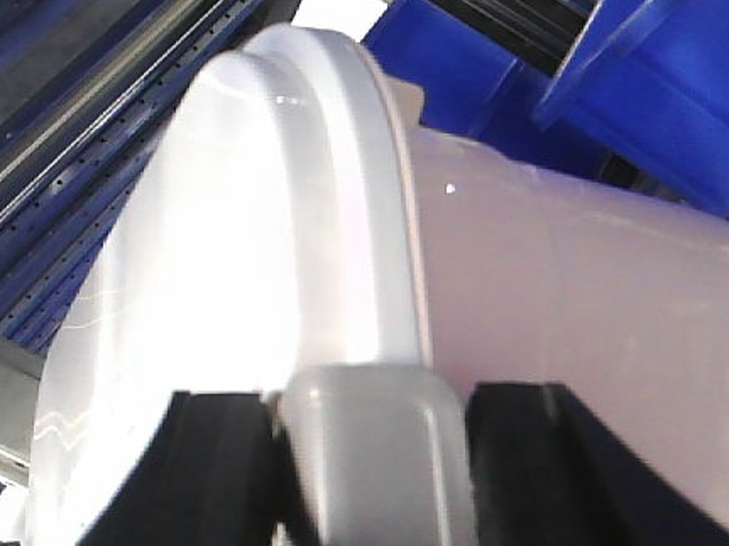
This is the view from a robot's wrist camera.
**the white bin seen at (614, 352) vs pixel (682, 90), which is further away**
Probably pixel (682, 90).

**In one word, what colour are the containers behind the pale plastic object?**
Blue

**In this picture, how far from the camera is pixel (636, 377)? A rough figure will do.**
Somewhere near 15 cm.

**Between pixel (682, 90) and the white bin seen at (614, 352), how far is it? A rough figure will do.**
roughly 43 cm

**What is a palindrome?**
A palindrome is a word or phrase that reads the same forwards and backwards, such as "level".

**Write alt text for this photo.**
A close-up wrist-camera view of a glossy, pale plastic object with dark gripper parts in front and blue containers behind.

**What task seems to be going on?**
A gripper seems to be reaching for or handling a pale plastic container near some blue bins.

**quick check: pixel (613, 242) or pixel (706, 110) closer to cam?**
Pixel (613, 242) is closest.

